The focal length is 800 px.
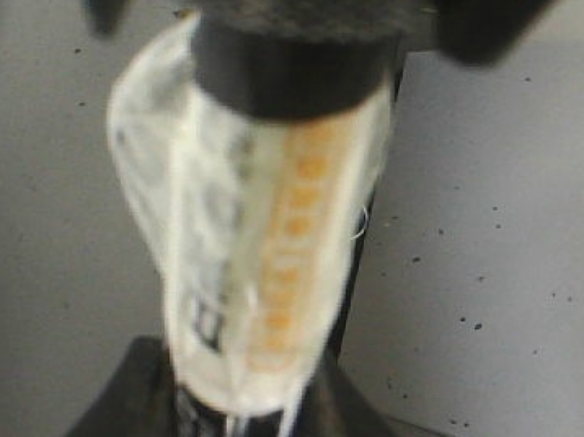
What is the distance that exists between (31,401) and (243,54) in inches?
39.95

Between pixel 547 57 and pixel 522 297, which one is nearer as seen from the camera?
pixel 522 297

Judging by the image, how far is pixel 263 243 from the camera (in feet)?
0.248

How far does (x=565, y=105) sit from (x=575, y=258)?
121 mm

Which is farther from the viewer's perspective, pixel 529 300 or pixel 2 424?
pixel 2 424

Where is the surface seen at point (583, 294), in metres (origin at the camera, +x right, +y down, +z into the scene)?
(0.187, 0.049, 0.535)

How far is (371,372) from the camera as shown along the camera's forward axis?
757 mm

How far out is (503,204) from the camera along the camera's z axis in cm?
63.7

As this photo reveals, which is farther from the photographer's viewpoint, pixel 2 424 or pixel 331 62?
pixel 2 424

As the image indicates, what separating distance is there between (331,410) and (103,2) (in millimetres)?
56

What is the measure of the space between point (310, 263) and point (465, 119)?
2.180 ft

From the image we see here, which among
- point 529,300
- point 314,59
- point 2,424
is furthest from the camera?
point 2,424

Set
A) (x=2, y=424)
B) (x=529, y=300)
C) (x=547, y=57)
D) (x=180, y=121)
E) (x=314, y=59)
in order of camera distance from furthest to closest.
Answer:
(x=2, y=424) → (x=547, y=57) → (x=529, y=300) → (x=180, y=121) → (x=314, y=59)

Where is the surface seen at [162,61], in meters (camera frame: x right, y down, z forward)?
(-0.015, -0.018, 0.089)

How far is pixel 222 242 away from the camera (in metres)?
0.077

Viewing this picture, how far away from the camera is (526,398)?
55.9cm

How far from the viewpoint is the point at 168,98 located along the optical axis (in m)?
0.088

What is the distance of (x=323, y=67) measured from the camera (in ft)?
0.201

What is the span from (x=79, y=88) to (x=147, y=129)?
3.142 ft

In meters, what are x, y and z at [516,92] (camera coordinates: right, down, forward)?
(0.179, -0.102, 0.660)

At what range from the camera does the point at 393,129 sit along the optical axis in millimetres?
854

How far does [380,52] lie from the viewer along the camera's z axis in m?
0.062

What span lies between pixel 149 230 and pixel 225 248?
2.0 cm
